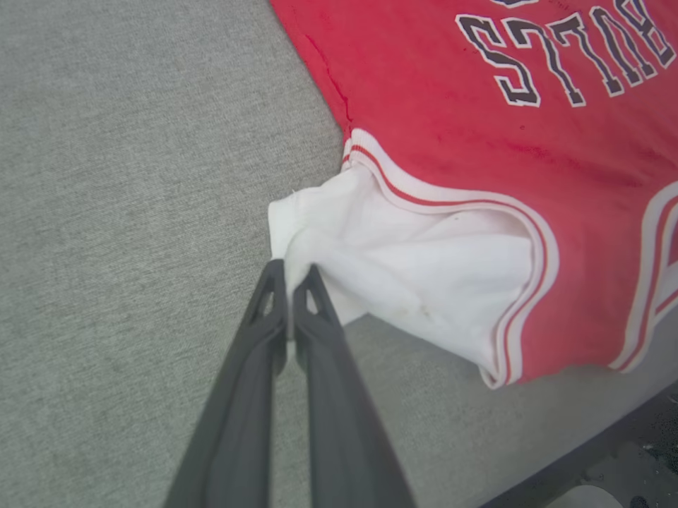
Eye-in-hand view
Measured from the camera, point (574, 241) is 6.6 in away.
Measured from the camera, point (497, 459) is 6.6 in away.
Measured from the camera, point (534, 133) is 7.6 in away.
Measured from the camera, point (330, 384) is 2.6 in away.
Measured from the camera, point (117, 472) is 5.1 in away.
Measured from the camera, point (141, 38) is 6.8 in away.
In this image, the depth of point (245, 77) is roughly 6.9 in.
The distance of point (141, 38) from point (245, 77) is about 2.5 in.
